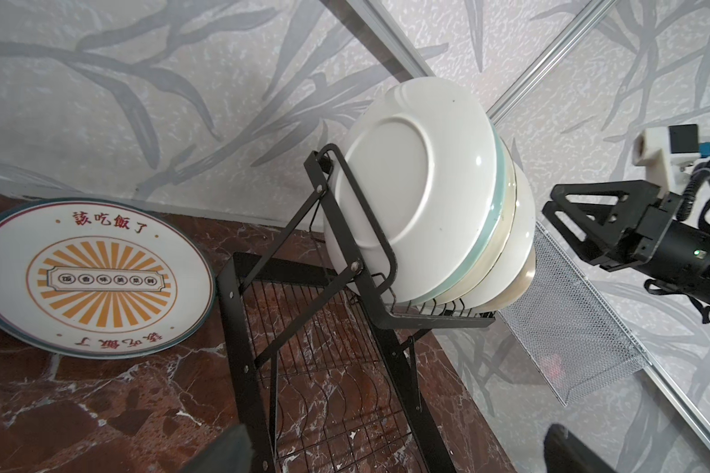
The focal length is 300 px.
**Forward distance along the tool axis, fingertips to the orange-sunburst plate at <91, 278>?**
23.5 centimetres.

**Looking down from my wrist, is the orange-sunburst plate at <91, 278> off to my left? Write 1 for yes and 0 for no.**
1

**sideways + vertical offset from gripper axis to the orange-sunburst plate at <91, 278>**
33.2 centimetres left, then 7.0 centimetres down.

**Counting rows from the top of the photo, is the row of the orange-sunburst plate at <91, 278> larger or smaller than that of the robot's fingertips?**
Smaller.

